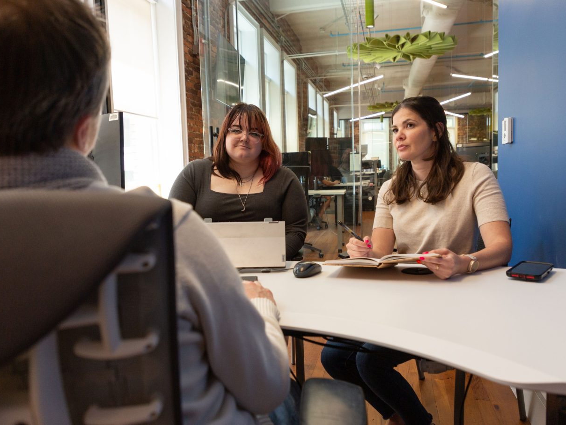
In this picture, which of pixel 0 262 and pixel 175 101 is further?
pixel 175 101

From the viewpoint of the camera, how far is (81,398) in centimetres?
52

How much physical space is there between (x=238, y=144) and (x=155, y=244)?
6.00ft

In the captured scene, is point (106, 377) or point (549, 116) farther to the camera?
point (549, 116)

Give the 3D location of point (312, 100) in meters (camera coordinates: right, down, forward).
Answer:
(0.39, -1.45, 5.82)

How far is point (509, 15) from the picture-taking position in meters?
2.55

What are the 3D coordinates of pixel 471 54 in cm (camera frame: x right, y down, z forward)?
(414, -347, 992)

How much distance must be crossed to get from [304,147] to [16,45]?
5.31 metres

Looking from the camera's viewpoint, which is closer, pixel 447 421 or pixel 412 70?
pixel 447 421

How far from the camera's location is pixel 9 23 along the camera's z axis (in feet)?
1.63

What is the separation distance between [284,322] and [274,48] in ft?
17.6

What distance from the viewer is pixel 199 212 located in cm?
226

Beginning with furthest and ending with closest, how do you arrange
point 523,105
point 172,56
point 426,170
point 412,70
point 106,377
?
point 412,70, point 172,56, point 523,105, point 426,170, point 106,377

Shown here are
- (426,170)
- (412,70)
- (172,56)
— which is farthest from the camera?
(412,70)

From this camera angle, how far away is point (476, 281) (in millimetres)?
1389

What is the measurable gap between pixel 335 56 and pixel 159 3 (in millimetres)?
2248

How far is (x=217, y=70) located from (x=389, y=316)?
477cm

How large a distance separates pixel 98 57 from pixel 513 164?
253 cm

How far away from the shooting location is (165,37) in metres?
5.49

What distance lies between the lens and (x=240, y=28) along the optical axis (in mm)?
5606

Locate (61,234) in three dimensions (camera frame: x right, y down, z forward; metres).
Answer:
(-0.22, 0.02, 0.44)

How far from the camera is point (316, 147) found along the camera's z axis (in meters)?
5.64

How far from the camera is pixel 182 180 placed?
229 centimetres
